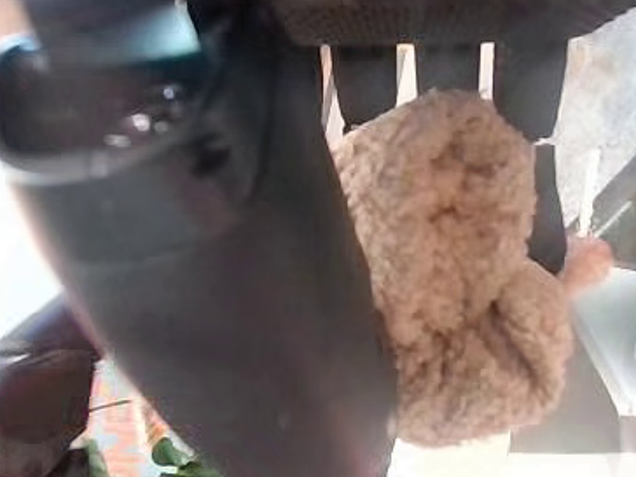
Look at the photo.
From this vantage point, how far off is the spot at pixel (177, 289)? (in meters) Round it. About 0.07 meters from the camera.
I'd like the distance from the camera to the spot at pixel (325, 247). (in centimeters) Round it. I'd say 7 centimeters.
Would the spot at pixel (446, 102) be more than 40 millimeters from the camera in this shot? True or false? true
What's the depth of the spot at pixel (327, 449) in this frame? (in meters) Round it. It's 0.09 meters away.
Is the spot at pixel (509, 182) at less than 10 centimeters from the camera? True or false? true
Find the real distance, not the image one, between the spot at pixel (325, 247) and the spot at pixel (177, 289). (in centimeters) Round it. 2 centimeters
